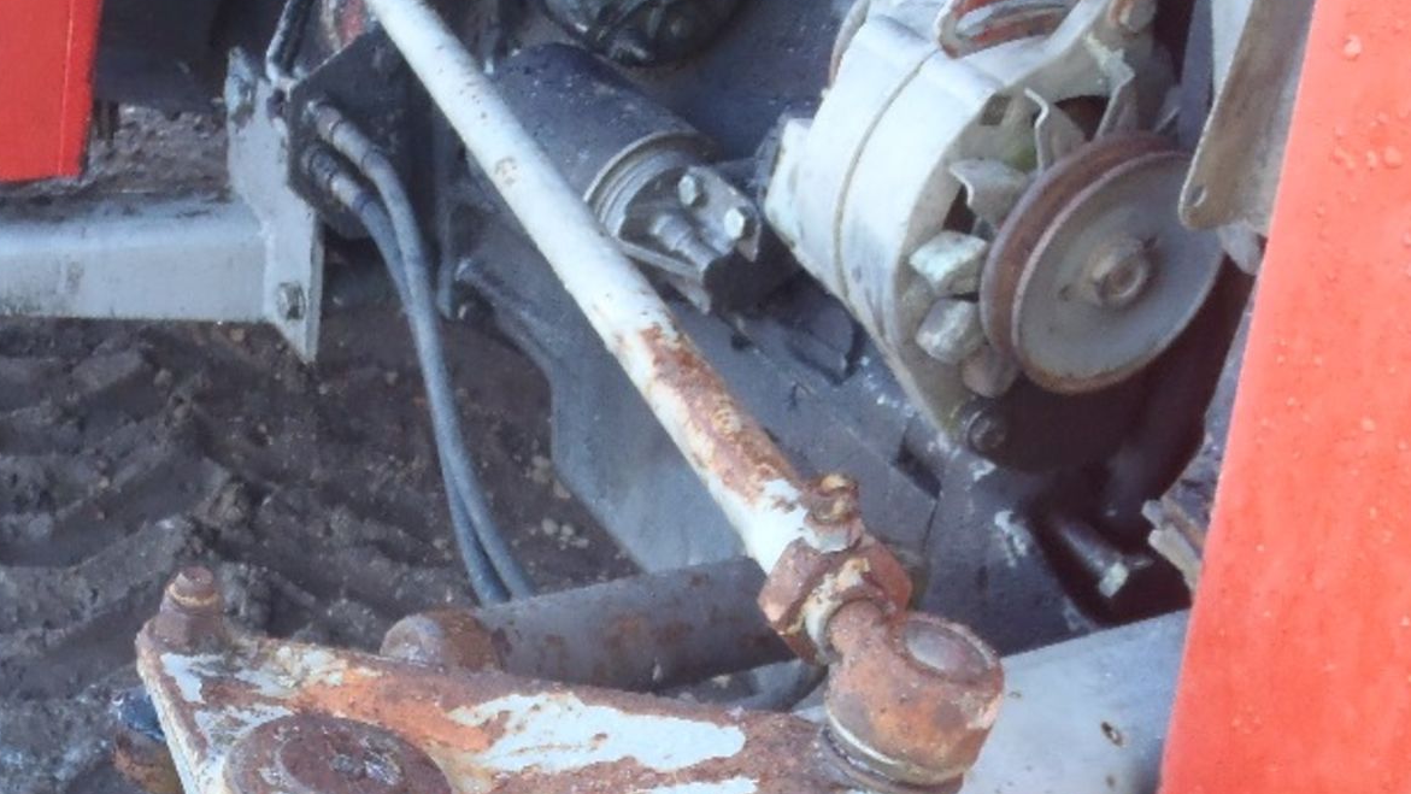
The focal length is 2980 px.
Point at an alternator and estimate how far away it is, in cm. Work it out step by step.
Position in the image: (998, 198)
Endpoints: (850, 40), (1151, 359)
Size in pixels = sqrt((1151 - 850)^2 + (359 - 40)^2) = 439 px
Physical size ≈ 19.7 cm
Distance from the camera = focal length * physical size / size in pixels = 2980 * 19.7 / 439 = 133.7 cm
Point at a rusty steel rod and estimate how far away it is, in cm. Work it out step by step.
Position in the image: (607, 633)
Endpoints: (381, 647), (764, 623)
Size in pixels = sqrt((764 - 381)^2 + (647 - 623)^2) = 384 px
Physical size ≈ 18.4 cm
Distance from the camera = focal length * physical size / size in pixels = 2980 * 18.4 / 384 = 142.8 cm
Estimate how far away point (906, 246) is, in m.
1.342
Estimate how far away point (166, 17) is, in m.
2.079
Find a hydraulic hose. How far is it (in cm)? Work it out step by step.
Position in the image: (429, 341)
Endpoints: (328, 105), (512, 595)
Size in pixels = sqrt((512 - 328)^2 + (595 - 105)^2) = 523 px
Physical size ≈ 31.5 cm
Distance from the camera = focal length * physical size / size in pixels = 2980 * 31.5 / 523 = 179.5 cm
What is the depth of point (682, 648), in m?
1.446
